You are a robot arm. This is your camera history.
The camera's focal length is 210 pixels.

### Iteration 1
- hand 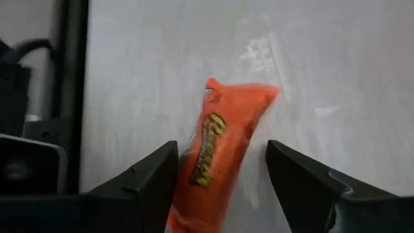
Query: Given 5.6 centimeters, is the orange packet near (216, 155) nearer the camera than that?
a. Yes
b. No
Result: b. No
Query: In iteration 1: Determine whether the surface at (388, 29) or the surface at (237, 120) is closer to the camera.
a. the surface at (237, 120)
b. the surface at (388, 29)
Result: a. the surface at (237, 120)
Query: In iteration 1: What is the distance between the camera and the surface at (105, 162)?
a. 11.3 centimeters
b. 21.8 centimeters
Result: a. 11.3 centimeters

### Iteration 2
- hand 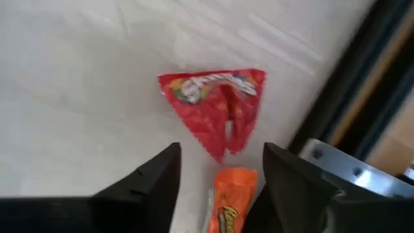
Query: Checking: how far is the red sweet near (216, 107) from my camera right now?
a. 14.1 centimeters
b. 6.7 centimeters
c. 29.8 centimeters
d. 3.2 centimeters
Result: a. 14.1 centimeters
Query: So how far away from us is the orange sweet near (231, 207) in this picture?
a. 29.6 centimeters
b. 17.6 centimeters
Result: b. 17.6 centimeters
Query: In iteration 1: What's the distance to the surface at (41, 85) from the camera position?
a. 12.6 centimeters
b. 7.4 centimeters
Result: a. 12.6 centimeters

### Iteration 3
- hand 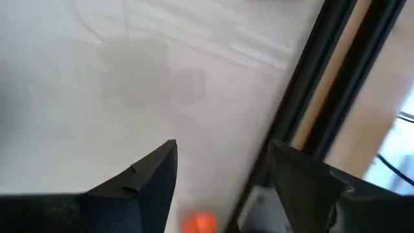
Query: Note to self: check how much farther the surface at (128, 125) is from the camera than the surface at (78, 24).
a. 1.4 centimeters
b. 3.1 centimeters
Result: b. 3.1 centimeters

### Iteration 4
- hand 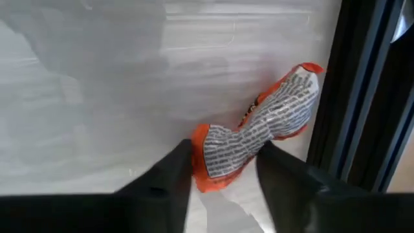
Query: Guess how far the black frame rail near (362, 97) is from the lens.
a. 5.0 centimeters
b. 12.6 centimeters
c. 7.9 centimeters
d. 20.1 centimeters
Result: b. 12.6 centimeters
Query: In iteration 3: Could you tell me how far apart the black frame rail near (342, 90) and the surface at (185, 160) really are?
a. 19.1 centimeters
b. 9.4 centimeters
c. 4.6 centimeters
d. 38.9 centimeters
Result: a. 19.1 centimeters
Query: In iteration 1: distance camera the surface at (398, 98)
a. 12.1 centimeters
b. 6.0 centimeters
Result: a. 12.1 centimeters
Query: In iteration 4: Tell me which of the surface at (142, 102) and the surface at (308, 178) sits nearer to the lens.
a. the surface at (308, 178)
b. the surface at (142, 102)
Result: a. the surface at (308, 178)
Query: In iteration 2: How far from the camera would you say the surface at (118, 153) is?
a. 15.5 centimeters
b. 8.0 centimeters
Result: a. 15.5 centimeters
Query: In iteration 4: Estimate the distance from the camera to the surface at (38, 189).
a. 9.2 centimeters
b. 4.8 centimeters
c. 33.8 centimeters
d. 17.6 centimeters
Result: a. 9.2 centimeters
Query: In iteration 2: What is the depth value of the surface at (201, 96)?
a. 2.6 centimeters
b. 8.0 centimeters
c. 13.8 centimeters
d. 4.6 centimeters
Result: c. 13.8 centimeters
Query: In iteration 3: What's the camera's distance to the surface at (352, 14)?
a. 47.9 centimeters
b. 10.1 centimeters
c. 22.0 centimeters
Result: c. 22.0 centimeters
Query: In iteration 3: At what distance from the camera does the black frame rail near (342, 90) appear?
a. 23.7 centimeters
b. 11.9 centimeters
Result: a. 23.7 centimeters
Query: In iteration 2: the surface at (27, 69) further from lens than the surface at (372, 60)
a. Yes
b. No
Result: b. No
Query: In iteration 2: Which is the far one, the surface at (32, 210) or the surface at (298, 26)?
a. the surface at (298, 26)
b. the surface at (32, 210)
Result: a. the surface at (298, 26)
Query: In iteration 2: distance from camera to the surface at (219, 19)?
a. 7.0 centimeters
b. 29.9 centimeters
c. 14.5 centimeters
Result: c. 14.5 centimeters
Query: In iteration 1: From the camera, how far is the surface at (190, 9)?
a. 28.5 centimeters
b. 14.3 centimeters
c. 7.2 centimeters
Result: b. 14.3 centimeters
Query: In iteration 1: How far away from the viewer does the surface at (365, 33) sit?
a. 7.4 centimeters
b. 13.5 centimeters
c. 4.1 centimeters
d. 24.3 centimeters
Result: b. 13.5 centimeters
